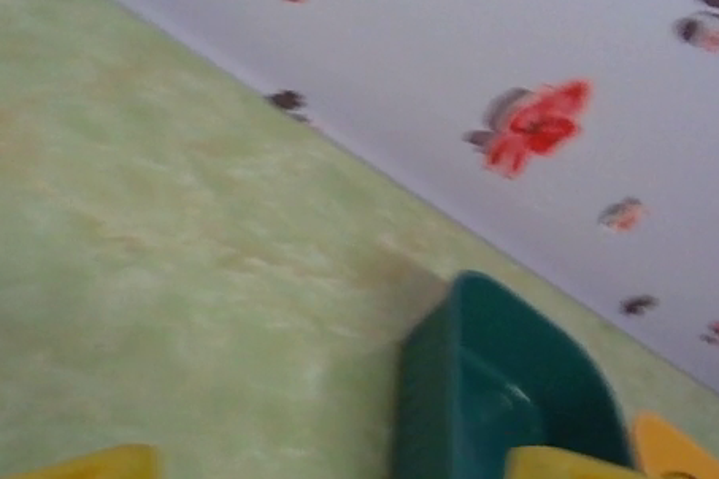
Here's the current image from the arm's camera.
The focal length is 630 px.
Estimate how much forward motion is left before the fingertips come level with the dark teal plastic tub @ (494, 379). about 29.7 centimetres
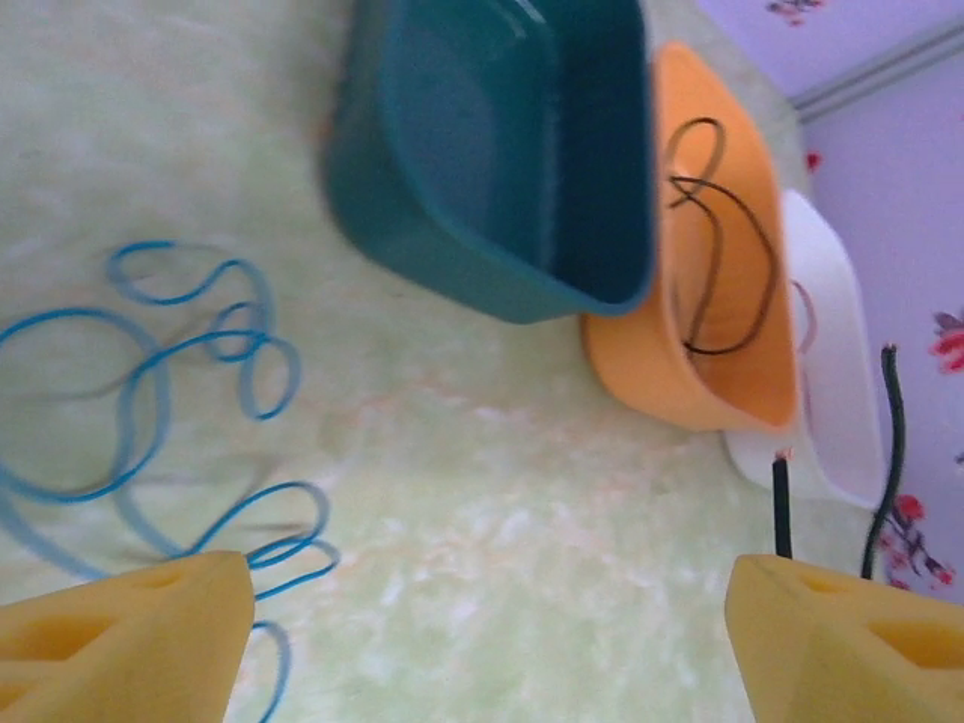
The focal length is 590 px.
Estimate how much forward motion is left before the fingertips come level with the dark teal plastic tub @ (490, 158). about 26.5 centimetres
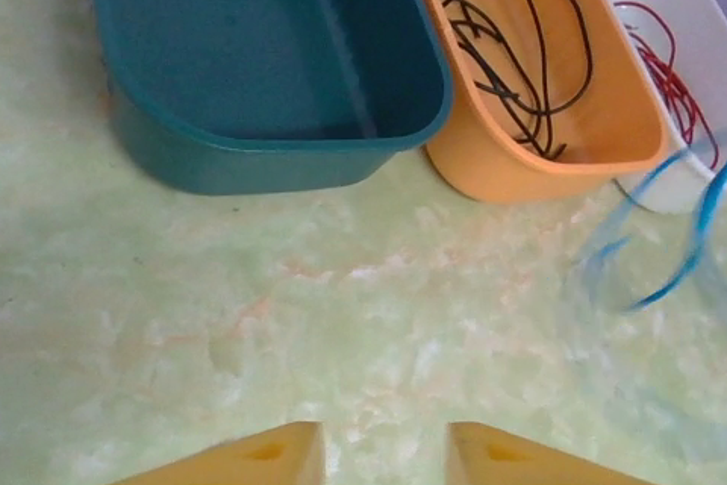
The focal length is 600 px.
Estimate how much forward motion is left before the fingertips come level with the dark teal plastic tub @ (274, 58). about 27.1 centimetres
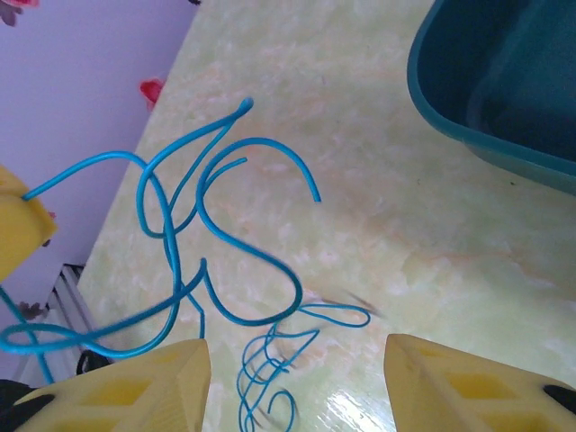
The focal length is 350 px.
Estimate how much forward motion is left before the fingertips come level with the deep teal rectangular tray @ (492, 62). about 15.6 centimetres
